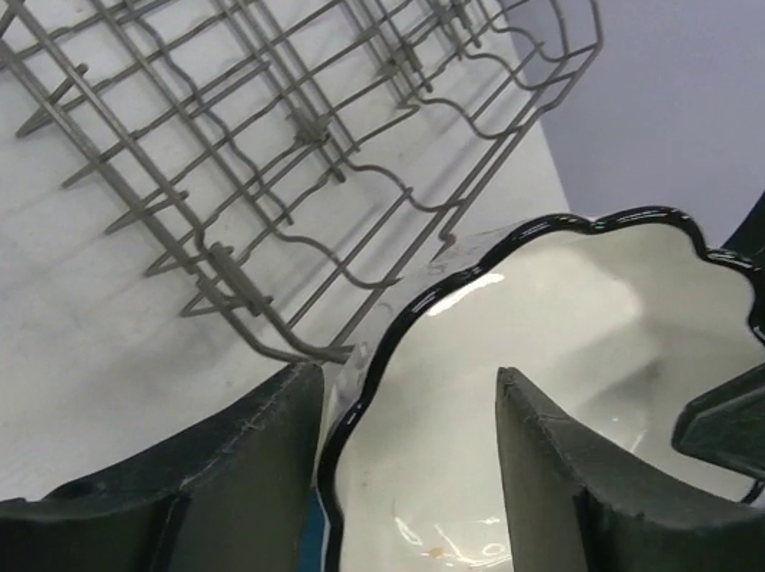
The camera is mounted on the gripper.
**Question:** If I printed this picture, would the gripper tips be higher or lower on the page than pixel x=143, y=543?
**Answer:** higher

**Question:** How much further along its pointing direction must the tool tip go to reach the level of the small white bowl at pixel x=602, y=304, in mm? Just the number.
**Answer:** 41

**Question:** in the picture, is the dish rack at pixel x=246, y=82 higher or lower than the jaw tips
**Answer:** higher

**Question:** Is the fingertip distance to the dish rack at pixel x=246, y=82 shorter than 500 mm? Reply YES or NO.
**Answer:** YES

